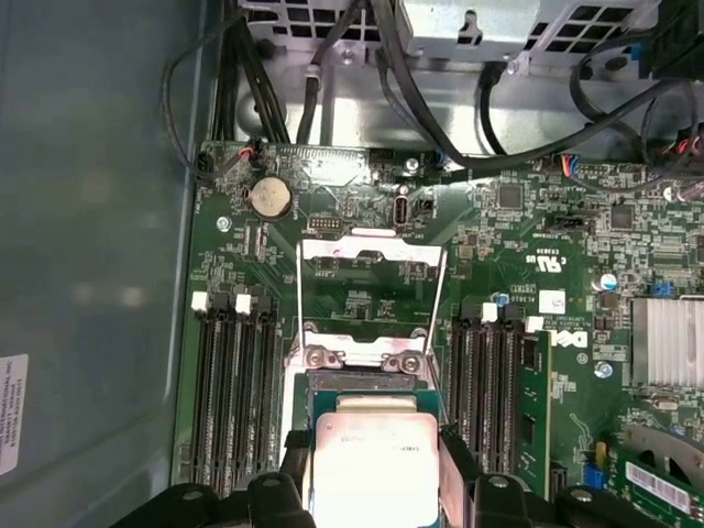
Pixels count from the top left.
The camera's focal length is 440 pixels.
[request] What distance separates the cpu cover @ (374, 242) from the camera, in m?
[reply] Approximately 0.173 m.
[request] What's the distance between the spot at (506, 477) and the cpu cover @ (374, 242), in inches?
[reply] roughly 3.7 in
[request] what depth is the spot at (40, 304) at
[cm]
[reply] Its depth is about 12.0 cm.
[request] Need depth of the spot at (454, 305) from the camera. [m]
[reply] 0.219 m or so.
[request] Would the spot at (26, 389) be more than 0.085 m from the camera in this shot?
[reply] Yes
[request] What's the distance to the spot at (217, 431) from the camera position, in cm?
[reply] It's about 21.1 cm away.
